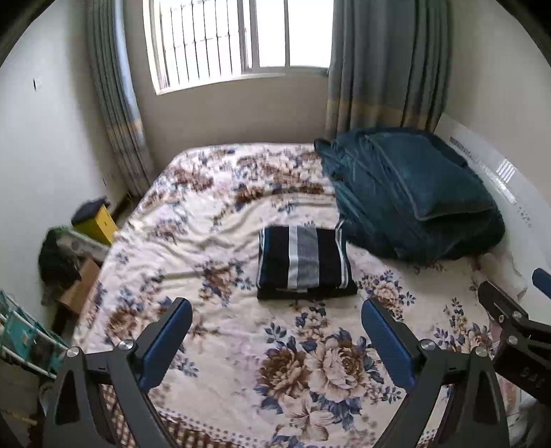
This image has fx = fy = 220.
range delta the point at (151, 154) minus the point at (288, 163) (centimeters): 52.1
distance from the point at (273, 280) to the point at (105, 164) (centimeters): 178.0
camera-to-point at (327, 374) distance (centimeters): 44.9
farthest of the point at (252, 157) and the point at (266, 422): point at (252, 157)
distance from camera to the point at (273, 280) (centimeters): 60.2
